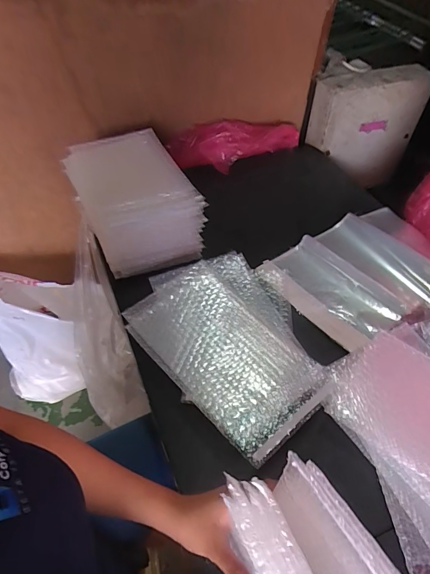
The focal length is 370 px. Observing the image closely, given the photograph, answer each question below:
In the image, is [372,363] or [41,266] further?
[41,266]

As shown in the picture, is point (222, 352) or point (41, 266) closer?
point (222, 352)

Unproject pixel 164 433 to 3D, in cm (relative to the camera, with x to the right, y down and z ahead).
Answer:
(-7.7, 22.6, 54.2)

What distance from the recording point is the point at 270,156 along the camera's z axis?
105.3cm

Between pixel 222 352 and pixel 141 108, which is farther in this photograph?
pixel 141 108

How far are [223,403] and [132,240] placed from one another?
351mm

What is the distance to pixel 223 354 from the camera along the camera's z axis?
0.569 meters

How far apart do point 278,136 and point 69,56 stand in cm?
53.7

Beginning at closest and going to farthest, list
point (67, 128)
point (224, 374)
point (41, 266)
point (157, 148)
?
point (224, 374)
point (157, 148)
point (67, 128)
point (41, 266)

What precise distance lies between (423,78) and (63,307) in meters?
1.293

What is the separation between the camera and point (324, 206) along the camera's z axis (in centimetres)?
89.7

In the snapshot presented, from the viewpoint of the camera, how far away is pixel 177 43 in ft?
2.941

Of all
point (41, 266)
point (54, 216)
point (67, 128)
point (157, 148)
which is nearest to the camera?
point (157, 148)

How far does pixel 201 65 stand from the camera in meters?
0.965

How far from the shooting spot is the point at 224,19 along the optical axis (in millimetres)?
867

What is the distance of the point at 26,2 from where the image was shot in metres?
0.715

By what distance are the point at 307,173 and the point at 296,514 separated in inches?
34.76

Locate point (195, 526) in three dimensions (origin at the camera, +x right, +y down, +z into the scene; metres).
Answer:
(-0.020, 0.249, 0.356)

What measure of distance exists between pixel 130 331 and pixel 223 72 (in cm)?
75.1

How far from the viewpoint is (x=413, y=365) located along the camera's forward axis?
562mm

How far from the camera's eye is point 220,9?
838 mm

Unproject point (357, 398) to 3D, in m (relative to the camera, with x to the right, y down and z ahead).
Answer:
(0.212, 0.167, 0.523)

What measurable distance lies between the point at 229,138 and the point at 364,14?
61.9 centimetres
